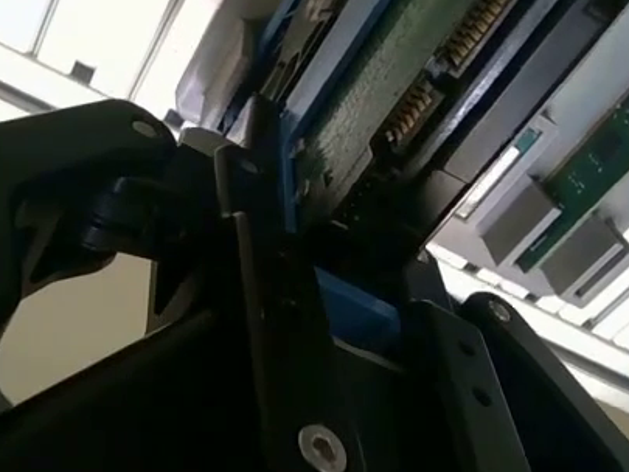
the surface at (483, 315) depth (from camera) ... 11.3 centimeters
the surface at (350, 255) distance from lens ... 11.5 centimeters
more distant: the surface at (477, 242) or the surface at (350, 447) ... The surface at (477, 242)
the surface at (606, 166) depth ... 24.1 centimeters
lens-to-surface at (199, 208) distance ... 10.3 centimeters
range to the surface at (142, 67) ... 23.2 centimeters
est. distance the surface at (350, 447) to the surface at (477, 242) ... 22.7 centimeters
